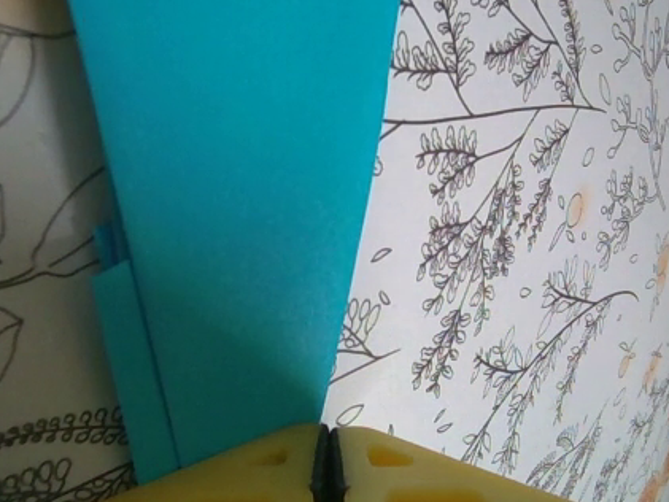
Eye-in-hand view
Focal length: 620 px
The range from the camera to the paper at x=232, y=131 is 0.068 meters.
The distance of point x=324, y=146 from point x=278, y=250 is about 0.014 meters.
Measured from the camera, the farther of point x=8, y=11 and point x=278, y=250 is point x=278, y=250.
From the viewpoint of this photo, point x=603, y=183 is 0.168 meters away.
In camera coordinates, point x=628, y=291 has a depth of 0.206 meters.
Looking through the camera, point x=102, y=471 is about 0.071 meters away.
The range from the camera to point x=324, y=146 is 0.077 meters.
